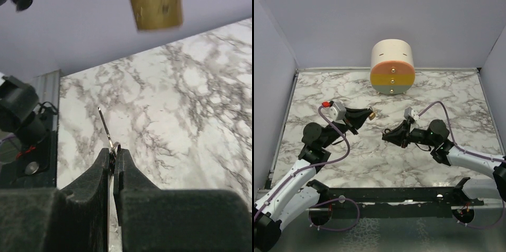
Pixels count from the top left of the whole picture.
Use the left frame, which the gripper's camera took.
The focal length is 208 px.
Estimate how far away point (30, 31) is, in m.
0.584
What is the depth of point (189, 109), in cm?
43.8
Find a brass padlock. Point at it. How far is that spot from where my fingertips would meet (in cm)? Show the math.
Where the fingertips would meet: at (115, 152), depth: about 14.9 cm
Brass padlock: at (156, 12), depth: about 12.2 cm
Ahead = object depth - fingertip depth = 12.2 - 14.9 = -2.7 cm
Right of the fingertips: about 2.5 cm
Down from the fingertips: about -8.6 cm
Total distance = sqrt(ahead^2 + right^2 + down^2) = sqrt((-2.7)^2 + 2.5^2 + (-8.6)^2) = 9.4 cm
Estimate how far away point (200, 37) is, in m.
0.624
